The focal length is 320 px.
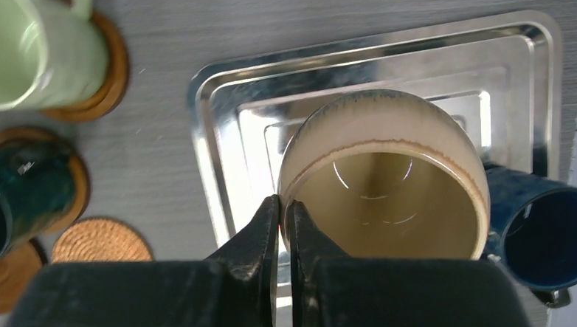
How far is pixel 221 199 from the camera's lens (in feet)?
1.062

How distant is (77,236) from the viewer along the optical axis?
1.090ft

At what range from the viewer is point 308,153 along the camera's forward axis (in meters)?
0.125

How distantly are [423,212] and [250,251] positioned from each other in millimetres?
111

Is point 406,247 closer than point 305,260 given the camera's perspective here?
No

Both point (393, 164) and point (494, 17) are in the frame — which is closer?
point (393, 164)

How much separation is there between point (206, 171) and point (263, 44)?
133mm

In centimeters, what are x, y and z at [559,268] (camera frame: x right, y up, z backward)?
(23.2, -9.0, -26.7)

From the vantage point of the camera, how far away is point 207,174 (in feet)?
1.040

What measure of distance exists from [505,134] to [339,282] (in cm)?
35.8

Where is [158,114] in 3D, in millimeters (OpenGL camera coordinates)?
(-127, 47, -312)

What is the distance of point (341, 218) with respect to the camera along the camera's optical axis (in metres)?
0.174

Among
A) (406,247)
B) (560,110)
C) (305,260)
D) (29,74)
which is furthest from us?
(560,110)

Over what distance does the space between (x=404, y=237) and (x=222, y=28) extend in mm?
243

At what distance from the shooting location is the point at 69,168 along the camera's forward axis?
31.1 centimetres

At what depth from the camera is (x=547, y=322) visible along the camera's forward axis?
373mm

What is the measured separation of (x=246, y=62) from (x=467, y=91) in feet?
0.703

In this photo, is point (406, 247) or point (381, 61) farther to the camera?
point (381, 61)

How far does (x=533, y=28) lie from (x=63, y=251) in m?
0.515

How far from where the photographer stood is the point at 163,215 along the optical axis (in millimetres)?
334

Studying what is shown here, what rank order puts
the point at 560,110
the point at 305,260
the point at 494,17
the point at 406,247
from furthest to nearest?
the point at 560,110 > the point at 494,17 > the point at 406,247 > the point at 305,260

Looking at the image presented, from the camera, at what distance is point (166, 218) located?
0.334 m

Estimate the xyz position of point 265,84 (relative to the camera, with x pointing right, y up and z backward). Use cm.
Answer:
(-2.1, 7.5, -30.6)
